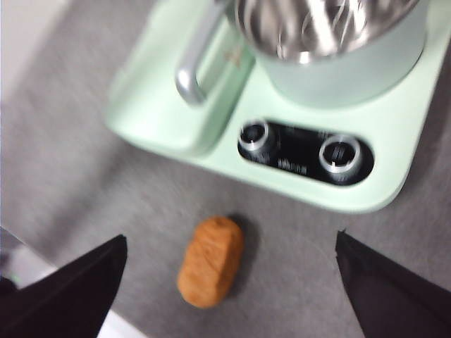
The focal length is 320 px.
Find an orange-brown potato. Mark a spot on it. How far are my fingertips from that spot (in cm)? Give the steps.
Where the fingertips would meet: at (233, 244), depth ≈ 12.3 cm
Orange-brown potato: at (208, 269), depth ≈ 31.1 cm
Forward = object depth - fingertip depth = 31.1 - 12.3 = 18.8 cm
Right of the fingertips ≈ -2.3 cm
Down from the fingertips ≈ 7.0 cm
Total distance = √(forward² + right² + down²) = √(18.8² + (-2.3)² + 7.0²) = 20.2 cm
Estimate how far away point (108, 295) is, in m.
0.11
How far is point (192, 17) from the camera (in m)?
0.40
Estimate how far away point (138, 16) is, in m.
0.61
